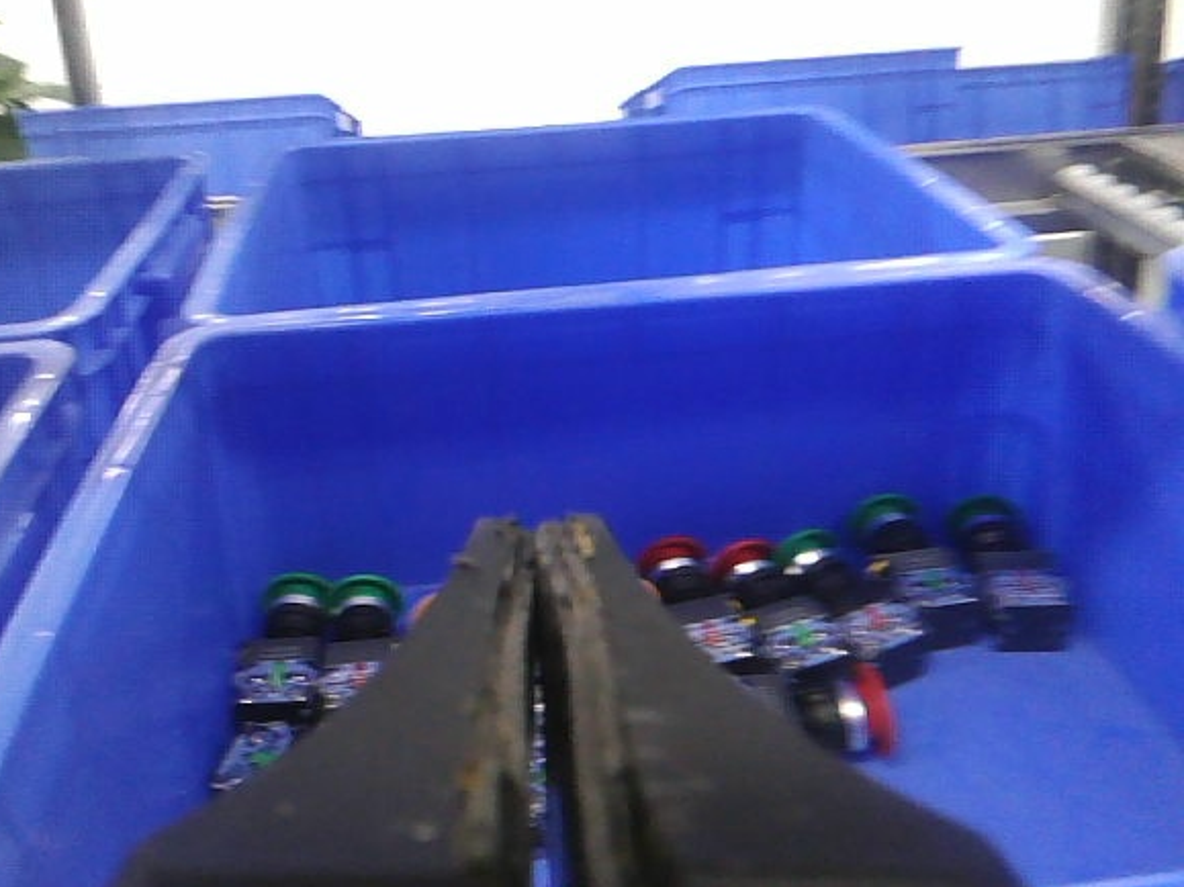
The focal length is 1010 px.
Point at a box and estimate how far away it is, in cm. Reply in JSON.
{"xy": [362, 221], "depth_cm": 74.3}
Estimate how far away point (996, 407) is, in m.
0.498
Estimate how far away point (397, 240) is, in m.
0.753
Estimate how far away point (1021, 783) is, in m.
0.408
